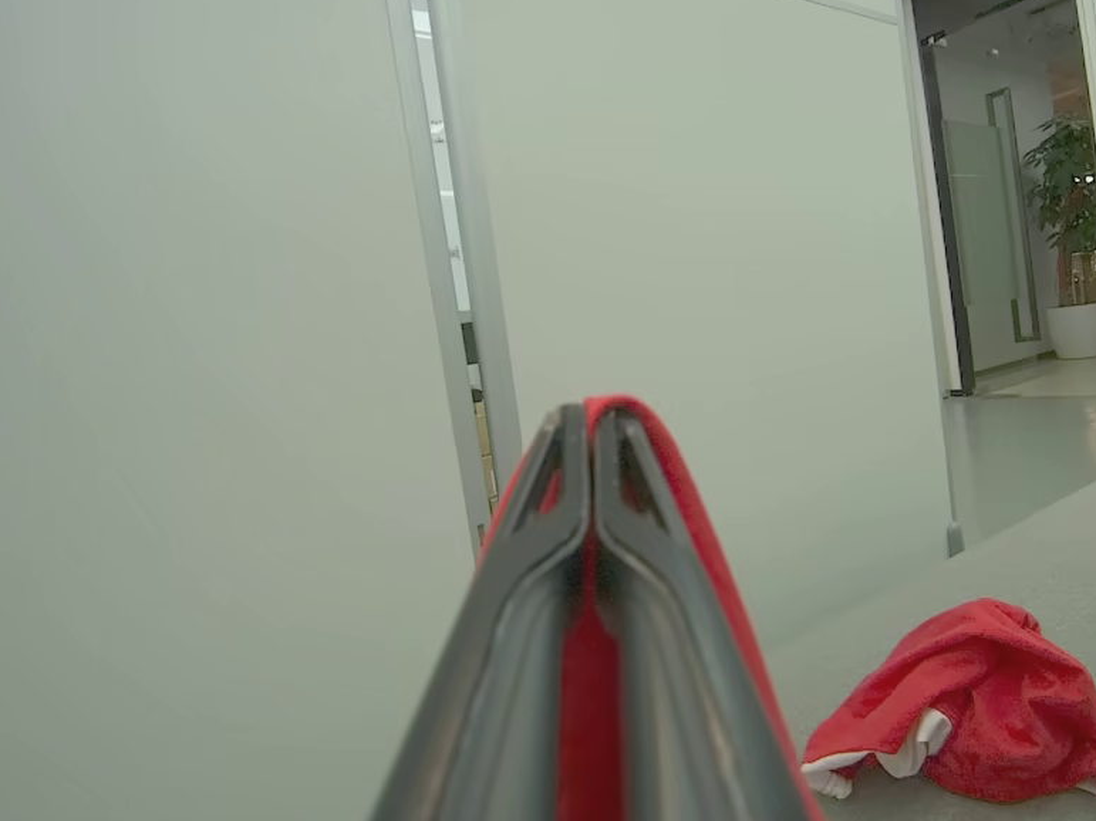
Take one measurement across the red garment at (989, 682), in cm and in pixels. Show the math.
Actual size ~ 12.7 cm
Opposite edges: (971, 795), (1003, 602)
Size in the image = sqrt((1003 - 971)**2 + (795 - 602)**2) = 196 px
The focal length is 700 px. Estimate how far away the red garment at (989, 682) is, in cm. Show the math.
Distance from the camera = focal length * actual size / size in the image = 700 * 12.7 / 196 = 45.4 cm
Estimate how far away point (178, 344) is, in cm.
64.7
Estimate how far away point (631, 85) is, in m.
0.960
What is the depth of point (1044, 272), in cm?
457.1
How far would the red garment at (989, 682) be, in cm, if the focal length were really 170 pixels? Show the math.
Distance from the camera = focal length * actual size / size in the image = 170 * 12.7 / 196 = 11.0 cm
